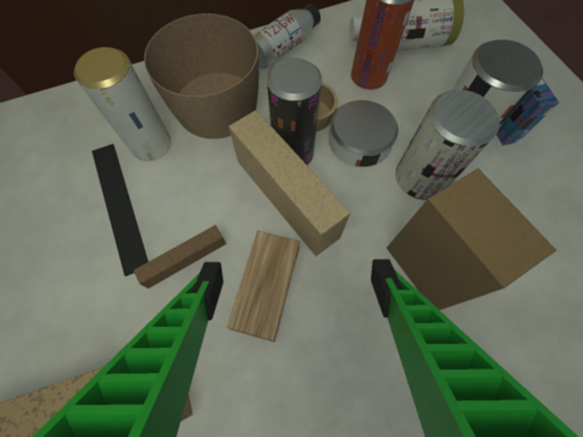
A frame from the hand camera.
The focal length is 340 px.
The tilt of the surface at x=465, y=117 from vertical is 90 degrees.
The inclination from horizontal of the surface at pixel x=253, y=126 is 0 degrees.
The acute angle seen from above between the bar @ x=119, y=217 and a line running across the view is 66 degrees.
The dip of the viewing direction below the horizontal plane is 67 degrees.
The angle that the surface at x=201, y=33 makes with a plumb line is 4 degrees.
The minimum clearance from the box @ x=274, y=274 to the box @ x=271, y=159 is 1 cm.
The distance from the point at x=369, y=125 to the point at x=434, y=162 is 11 cm.
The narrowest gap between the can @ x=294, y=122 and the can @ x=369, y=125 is 2 cm.
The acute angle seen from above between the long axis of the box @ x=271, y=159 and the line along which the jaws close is 53 degrees.
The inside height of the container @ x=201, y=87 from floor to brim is 8 cm.
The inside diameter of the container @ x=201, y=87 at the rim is 13 cm.
